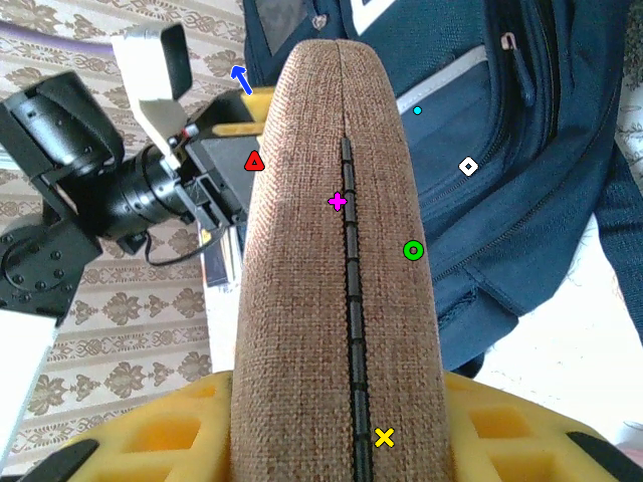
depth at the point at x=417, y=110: 23.3cm.
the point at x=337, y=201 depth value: 6.9cm.
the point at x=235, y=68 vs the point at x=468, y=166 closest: The point at x=468, y=166.
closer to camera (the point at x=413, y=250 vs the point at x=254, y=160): The point at x=413, y=250.
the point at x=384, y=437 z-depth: 5.6cm.
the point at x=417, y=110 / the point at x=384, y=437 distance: 21.2cm.
